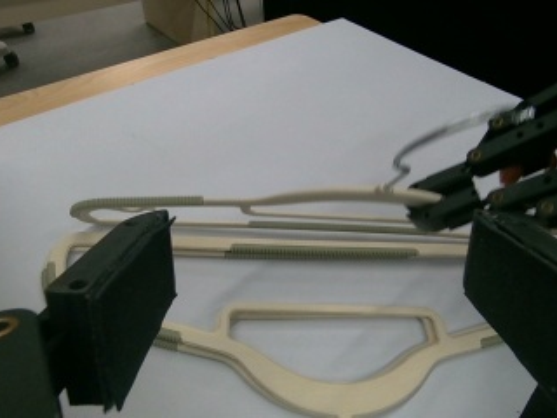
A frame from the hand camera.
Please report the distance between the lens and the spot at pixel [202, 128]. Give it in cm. 41.6
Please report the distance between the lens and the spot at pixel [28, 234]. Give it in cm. 30.4
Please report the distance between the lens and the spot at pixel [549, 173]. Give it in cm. 18.5
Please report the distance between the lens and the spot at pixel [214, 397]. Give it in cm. 23.0
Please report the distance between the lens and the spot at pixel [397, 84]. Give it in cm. 51.3
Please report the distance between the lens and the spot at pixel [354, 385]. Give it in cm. 23.8
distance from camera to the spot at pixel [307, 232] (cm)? 32.5
